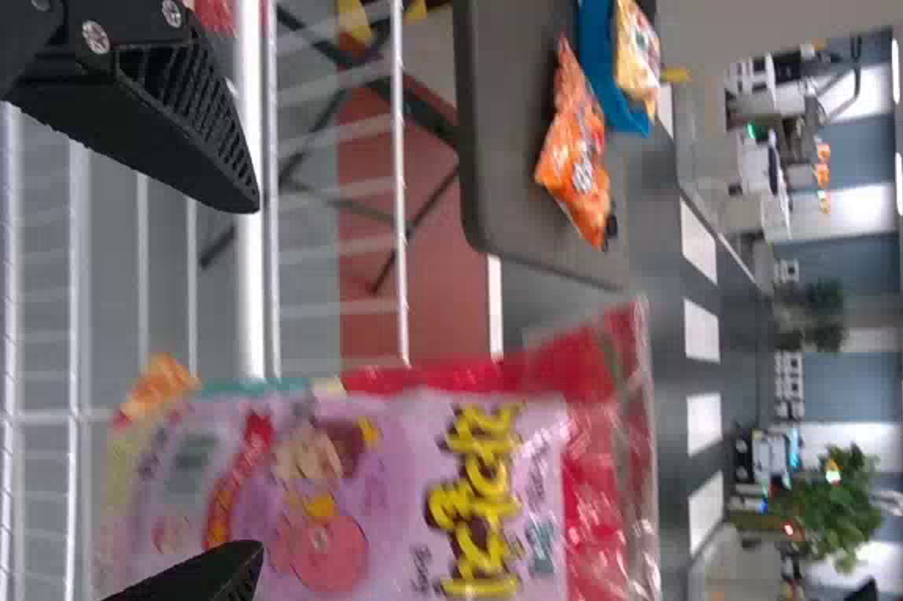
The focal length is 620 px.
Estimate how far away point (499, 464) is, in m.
0.195
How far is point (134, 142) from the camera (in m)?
0.127
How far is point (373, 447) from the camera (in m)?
0.205
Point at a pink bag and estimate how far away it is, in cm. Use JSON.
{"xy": [395, 519], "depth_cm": 19.6}
